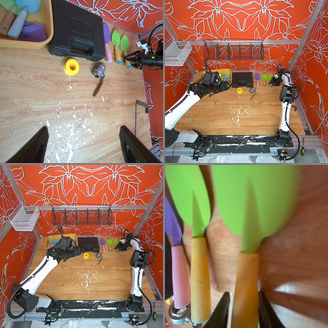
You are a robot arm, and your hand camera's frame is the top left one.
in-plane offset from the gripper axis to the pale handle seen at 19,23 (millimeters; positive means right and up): (-193, 102)
